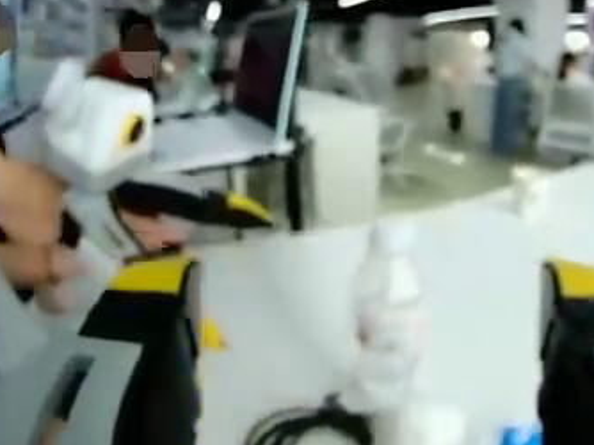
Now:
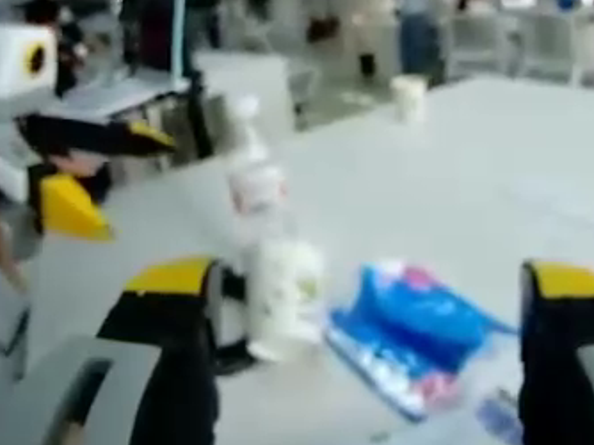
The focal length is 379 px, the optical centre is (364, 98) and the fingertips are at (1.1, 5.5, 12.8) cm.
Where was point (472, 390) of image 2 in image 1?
out of view
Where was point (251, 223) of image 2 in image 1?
[373, 357]
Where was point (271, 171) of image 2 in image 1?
[411, 313]
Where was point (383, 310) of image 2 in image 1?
out of view
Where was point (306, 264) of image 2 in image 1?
[452, 436]
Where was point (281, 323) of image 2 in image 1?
out of view
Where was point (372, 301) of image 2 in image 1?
out of view
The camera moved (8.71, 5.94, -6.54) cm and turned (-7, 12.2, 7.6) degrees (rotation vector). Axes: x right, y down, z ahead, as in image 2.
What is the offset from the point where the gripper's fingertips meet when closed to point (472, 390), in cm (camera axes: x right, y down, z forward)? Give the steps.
Same point in image 1: out of view, so can't triangulate
Depth by eye ≈ 18.2 cm
Right of the camera ≈ 6.9 cm
Down from the camera ≈ 18.7 cm
From the fingertips = (right, down, depth) − fingertips = (6.9, 18.7, 18.2) − (1.1, 5.5, 12.8) = (5.8, 13.2, 5.4) cm
Is that point where the fingertips would close? no
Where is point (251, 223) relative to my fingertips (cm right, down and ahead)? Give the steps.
Same point in image 1: (373, 357)
Lens distortion: too large to triangulate
Depth by eye ≈ 34.6 cm
Right of the camera ≈ -11.1 cm
Down from the camera ≈ 12.3 cm
From the fingertips = (right, down, depth) − fingertips = (-11.1, 12.3, 34.6) − (1.1, 5.5, 12.8) = (-12.2, 6.8, 21.8) cm
Is that point where the fingertips would close? no
